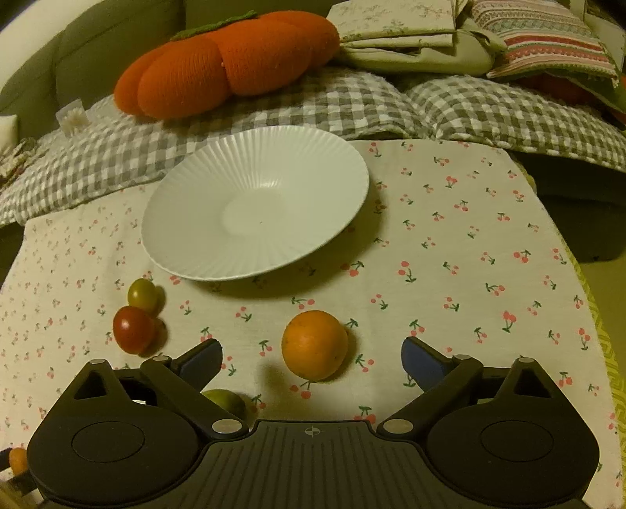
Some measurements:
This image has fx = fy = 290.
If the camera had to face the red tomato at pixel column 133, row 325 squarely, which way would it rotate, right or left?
left
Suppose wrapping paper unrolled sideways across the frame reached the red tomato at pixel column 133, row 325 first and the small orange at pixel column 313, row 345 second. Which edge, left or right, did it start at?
left
